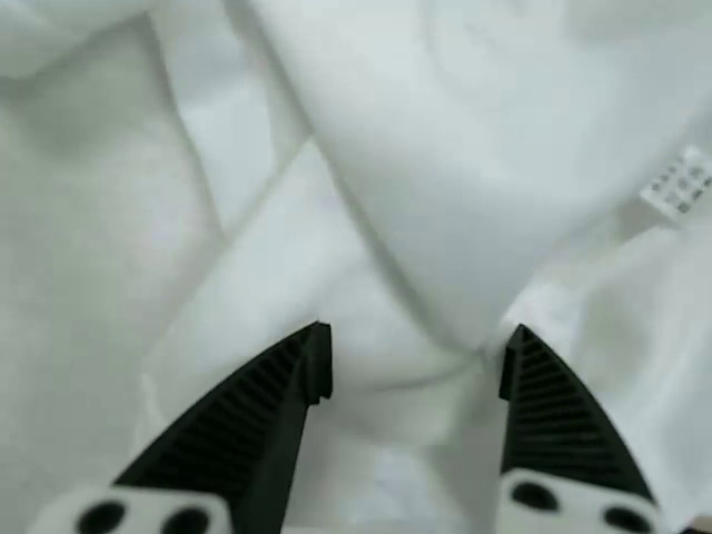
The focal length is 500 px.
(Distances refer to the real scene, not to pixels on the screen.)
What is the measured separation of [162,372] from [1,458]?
0.071 metres

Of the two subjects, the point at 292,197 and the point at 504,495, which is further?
the point at 292,197

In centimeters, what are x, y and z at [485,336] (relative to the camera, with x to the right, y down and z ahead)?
(3.7, 2.0, 14.4)

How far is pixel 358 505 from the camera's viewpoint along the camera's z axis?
15.6 centimetres

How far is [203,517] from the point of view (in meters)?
0.071

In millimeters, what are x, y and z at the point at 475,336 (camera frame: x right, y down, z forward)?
(34, 20, 143)

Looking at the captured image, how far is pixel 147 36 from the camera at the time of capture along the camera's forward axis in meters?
0.120

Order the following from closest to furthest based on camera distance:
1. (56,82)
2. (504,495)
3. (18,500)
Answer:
(504,495) → (56,82) → (18,500)

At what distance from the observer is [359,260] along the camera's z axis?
0.466 feet

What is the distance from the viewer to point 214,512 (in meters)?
0.071

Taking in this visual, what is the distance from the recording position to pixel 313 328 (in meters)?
0.129

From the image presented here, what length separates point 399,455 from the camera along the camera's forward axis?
15.2 centimetres

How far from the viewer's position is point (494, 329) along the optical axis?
0.143m

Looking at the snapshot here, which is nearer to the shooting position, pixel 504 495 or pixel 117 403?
pixel 504 495

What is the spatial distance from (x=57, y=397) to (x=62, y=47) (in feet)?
0.333

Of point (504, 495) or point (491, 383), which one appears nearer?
point (504, 495)

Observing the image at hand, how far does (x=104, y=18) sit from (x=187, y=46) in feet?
0.062

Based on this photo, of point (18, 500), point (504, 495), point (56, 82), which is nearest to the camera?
point (504, 495)

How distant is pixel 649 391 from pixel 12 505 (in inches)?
8.15

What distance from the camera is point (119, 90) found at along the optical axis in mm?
125

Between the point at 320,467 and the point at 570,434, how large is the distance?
0.285ft

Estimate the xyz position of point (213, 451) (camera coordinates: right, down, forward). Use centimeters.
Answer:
(-2.5, 3.2, 8.8)

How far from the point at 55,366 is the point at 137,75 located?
9.0cm
